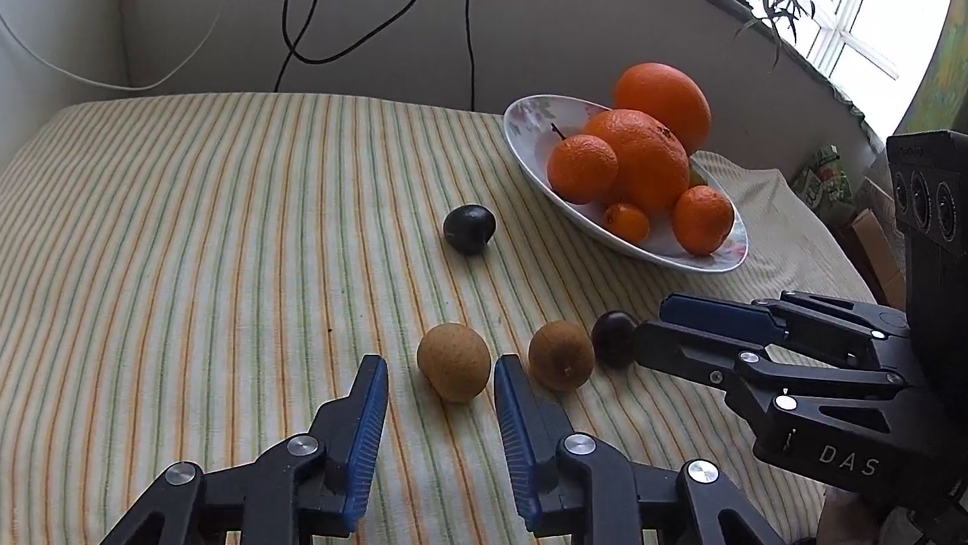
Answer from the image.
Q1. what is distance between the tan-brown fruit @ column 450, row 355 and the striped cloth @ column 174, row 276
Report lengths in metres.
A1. 0.120 m

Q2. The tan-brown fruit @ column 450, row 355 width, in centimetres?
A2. 2.3 cm

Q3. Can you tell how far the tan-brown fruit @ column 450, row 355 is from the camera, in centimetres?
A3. 13.4 cm

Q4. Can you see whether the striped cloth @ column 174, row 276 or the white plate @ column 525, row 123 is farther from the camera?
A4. the white plate

